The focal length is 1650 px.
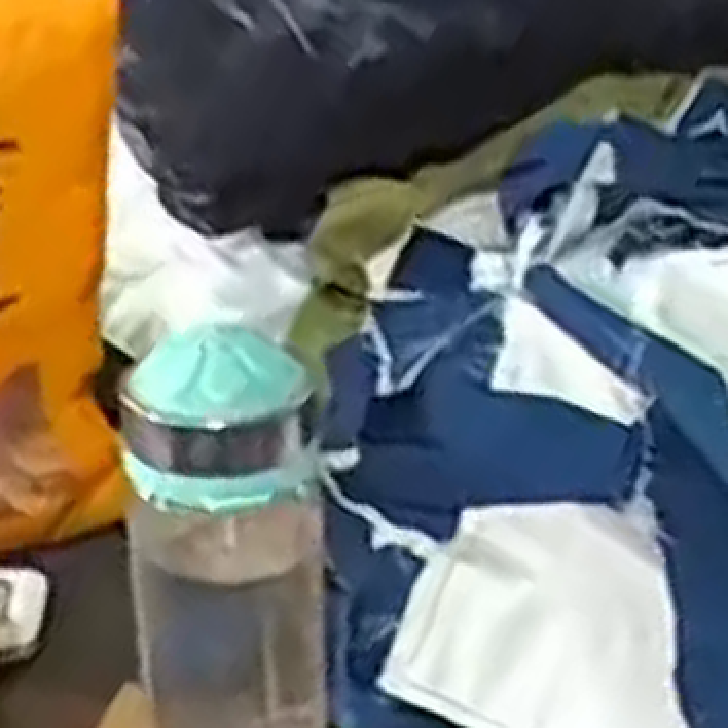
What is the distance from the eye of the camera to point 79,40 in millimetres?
612

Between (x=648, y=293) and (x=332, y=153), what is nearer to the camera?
(x=648, y=293)

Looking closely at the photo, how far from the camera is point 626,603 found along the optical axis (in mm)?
565

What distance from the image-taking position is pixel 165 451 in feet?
1.78

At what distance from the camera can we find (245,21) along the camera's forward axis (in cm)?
86.7

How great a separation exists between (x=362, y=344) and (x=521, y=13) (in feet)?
0.81

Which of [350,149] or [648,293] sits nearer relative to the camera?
[648,293]

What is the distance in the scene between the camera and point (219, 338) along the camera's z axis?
0.54 metres

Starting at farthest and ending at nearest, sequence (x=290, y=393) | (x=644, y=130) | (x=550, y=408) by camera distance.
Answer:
(x=644, y=130) → (x=550, y=408) → (x=290, y=393)

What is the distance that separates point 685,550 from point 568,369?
9.6 cm

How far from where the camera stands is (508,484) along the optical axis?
2.007 ft

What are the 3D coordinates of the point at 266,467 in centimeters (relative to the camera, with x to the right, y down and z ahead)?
(-3.2, 3.5, 54.6)

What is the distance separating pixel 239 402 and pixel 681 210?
26.8 cm

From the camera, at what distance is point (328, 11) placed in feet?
2.81

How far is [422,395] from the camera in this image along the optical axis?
25.90 inches

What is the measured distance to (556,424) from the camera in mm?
622

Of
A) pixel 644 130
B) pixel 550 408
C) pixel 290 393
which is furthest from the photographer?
pixel 644 130

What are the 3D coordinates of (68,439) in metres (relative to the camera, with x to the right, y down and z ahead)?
(-0.132, 0.034, 0.741)

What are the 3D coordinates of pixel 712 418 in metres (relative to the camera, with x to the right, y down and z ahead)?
(0.125, 0.020, 0.590)

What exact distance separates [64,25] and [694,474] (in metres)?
0.28

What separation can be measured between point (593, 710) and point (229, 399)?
0.521 ft

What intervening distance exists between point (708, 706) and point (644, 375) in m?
0.13
